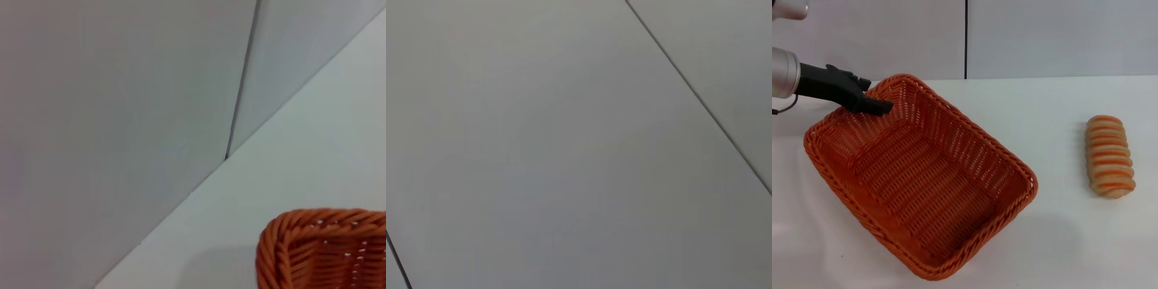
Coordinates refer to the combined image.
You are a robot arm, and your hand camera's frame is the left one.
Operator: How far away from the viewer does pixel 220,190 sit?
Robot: ~365 mm
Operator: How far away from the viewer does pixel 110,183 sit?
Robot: ~238 mm
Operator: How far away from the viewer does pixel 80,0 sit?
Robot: ~151 mm
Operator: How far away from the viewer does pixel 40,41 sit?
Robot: ~147 mm
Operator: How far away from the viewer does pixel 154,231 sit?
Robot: ~331 mm
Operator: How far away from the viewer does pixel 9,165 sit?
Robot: ~167 mm
